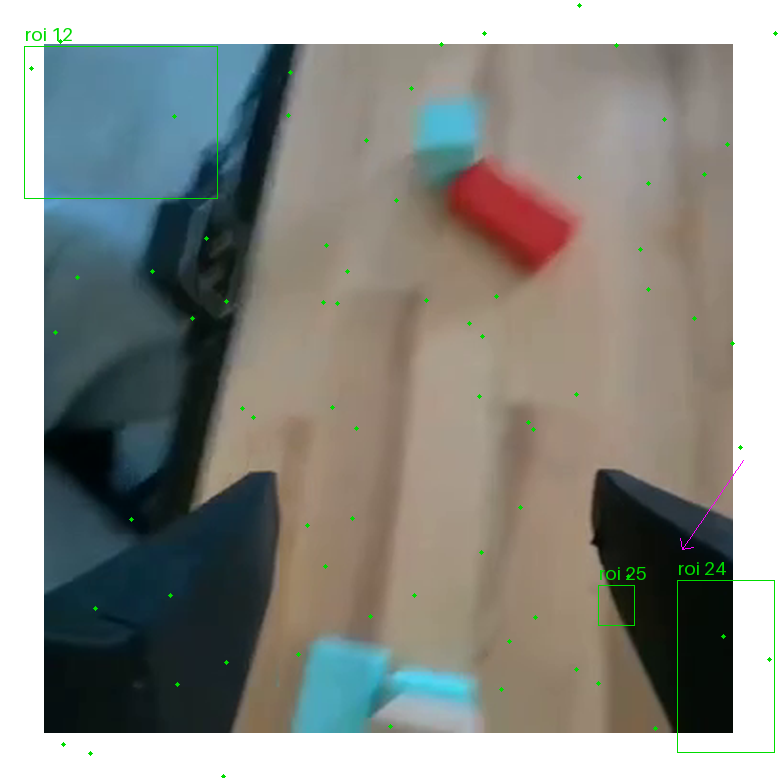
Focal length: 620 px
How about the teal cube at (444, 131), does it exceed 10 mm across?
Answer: yes
